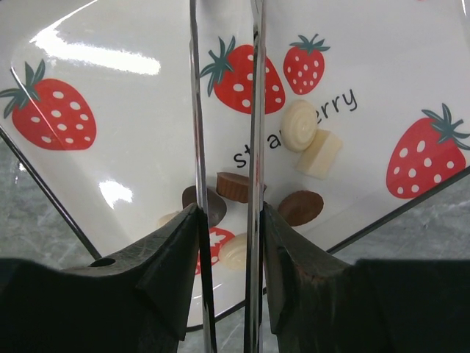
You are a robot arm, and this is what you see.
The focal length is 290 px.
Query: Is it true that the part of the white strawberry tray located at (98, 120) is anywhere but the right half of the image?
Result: Yes.
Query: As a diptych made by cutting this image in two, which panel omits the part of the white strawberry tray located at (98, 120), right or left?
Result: Right.
